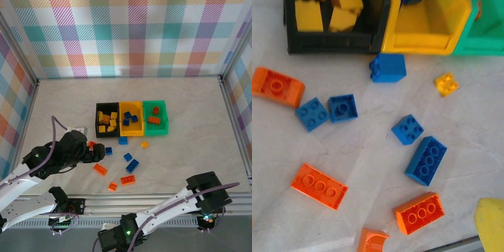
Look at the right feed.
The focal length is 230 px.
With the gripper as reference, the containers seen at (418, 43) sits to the right.
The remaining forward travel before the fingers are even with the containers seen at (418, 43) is 26.4 cm.
